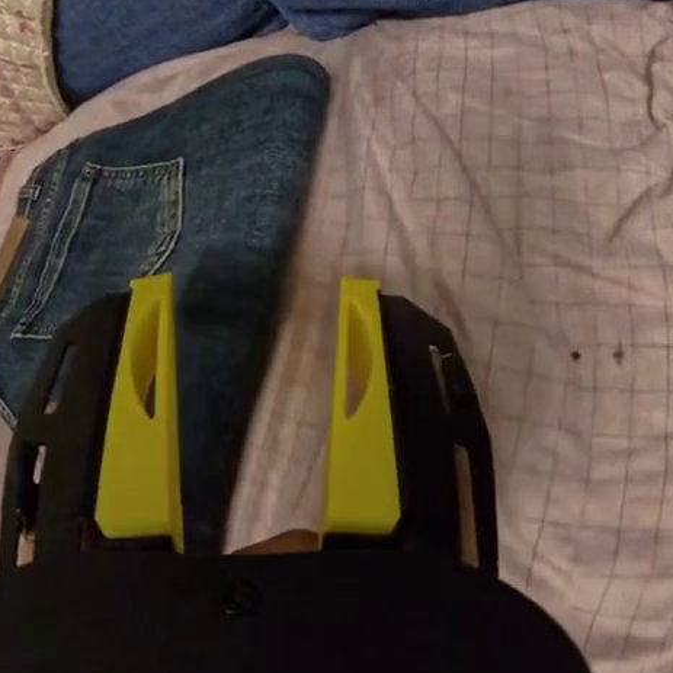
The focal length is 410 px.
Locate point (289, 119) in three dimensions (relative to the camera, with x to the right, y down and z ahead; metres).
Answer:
(-0.035, -0.181, 0.312)

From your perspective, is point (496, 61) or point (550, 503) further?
point (496, 61)

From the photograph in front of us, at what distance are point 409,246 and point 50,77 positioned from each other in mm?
646

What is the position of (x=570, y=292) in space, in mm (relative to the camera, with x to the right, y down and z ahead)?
(154, -24, 247)

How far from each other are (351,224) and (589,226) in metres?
0.17

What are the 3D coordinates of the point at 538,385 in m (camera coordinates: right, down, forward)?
(0.123, 0.032, 0.238)

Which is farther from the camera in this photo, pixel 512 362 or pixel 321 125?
pixel 321 125

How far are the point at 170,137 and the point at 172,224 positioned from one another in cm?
11.5

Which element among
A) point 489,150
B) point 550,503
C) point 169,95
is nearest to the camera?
point 550,503

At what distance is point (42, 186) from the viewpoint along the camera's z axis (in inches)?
18.53

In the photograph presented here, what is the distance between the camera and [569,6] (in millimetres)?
274

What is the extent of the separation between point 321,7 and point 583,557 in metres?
0.52

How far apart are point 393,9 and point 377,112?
0.13 meters

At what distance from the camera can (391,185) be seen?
11.90 inches

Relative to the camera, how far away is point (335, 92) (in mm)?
360

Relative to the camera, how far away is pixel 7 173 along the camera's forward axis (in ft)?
2.28

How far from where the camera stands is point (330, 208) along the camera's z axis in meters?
0.32

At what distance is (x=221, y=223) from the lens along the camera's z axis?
311 millimetres

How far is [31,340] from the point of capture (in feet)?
1.27

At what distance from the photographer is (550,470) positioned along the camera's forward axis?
0.737 ft

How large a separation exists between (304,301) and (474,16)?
0.33 metres

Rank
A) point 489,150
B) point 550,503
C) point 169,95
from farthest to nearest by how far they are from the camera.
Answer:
point 169,95 > point 489,150 > point 550,503

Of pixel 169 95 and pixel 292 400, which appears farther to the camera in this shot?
pixel 169 95
